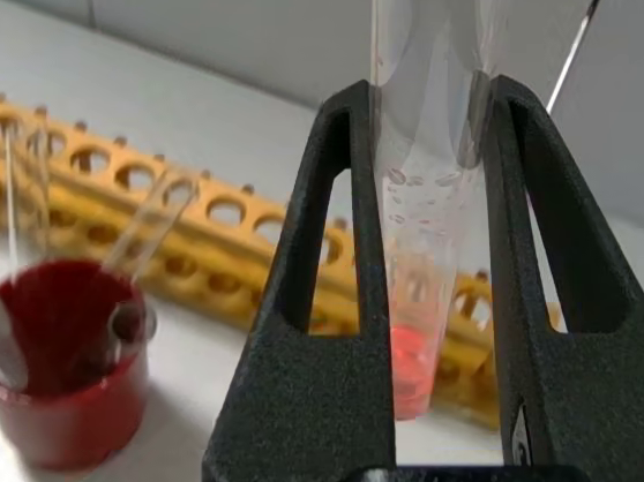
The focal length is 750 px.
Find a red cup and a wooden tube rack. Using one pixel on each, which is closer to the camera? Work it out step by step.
Red cup: at (69, 419), depth: about 34.4 cm
Wooden tube rack: at (188, 275), depth: about 48.2 cm
Comparison: 34.4 < 48.2
Closer to the camera: red cup
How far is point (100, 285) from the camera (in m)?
0.383
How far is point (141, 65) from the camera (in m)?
0.647
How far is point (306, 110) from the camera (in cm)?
63.6
